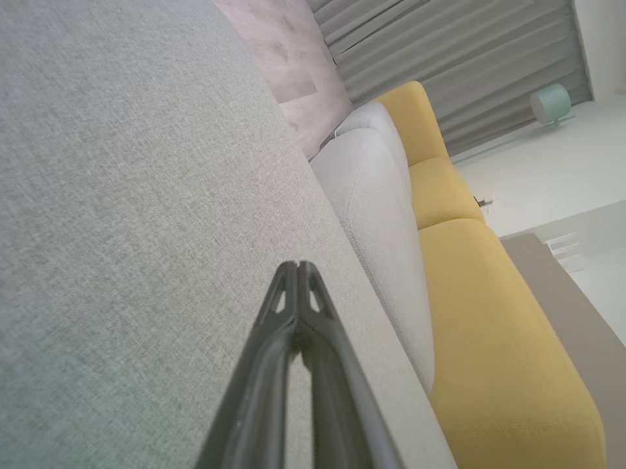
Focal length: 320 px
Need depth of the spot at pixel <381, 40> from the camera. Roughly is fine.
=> I'd estimate 319 centimeters.
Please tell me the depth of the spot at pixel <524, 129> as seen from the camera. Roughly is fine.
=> I'd estimate 325 centimeters.
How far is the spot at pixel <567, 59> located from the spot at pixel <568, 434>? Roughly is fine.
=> About 357 centimeters.
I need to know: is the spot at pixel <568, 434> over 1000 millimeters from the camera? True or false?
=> false
